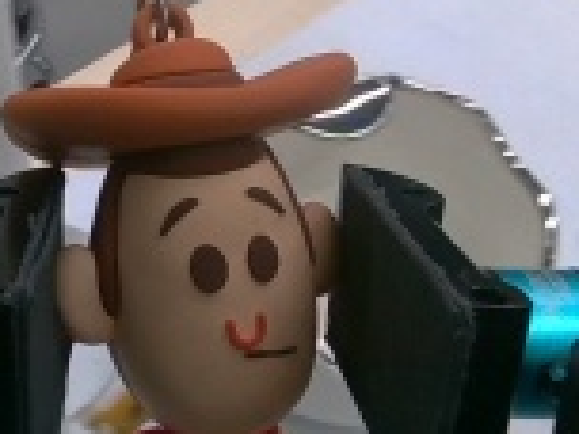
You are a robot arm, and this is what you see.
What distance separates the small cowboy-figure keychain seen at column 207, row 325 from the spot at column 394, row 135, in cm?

It comes to 25.5 centimeters.

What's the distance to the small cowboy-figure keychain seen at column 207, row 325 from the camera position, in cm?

It's 9.4 centimeters away.

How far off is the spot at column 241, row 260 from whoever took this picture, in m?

About 0.095 meters.

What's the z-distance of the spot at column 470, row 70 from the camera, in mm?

Maybe 512 millimeters.

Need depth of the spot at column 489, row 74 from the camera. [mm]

512 millimeters.

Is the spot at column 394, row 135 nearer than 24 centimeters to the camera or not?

no

